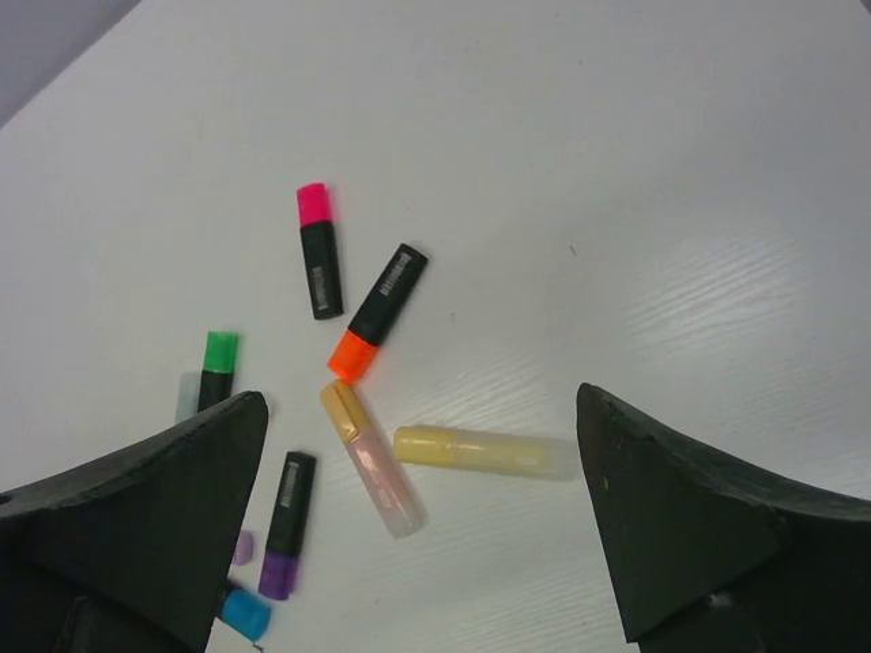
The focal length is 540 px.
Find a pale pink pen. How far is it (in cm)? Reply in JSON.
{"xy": [373, 459], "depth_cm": 37.0}
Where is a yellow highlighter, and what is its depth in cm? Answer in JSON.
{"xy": [418, 445], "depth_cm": 35.3}
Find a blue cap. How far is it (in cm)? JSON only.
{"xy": [247, 615], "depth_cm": 39.6}
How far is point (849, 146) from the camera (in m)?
0.288
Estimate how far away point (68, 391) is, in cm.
52.7
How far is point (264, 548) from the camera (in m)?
0.412
